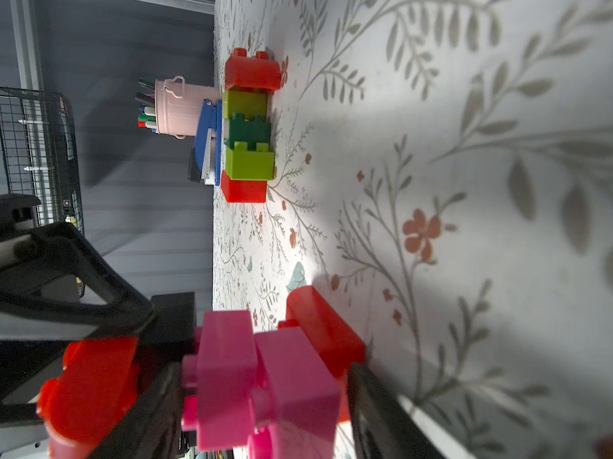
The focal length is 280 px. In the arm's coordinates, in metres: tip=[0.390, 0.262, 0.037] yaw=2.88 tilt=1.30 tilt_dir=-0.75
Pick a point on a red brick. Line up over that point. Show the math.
Red brick: pixel (325, 334)
Where the gripper would land: (272, 379)
Offset right in the image ≈ -0.003 m
Offset up in the image ≈ 0.012 m
Image right, in the arm's axes = (cos(yaw), sin(yaw)) = (cos(2.88), sin(2.88)) = (-0.966, 0.259)
Image up, in the arm's axes = (-sin(yaw), cos(yaw)) = (-0.259, -0.966)
Move = offset right × image right + offset up × image up = -0.003 × (-0.966, 0.259) + 0.012 × (-0.259, -0.966) = (0.000, -0.012) m
Goal = tip + move = (0.390, 0.262) + (0.000, -0.012) = (0.390, 0.250) m
Distance to move = √(0.000² + (-0.012)²) = 0.012 m
Already lined up (within 0.02 m)? 0.012 < 0.02, so yes
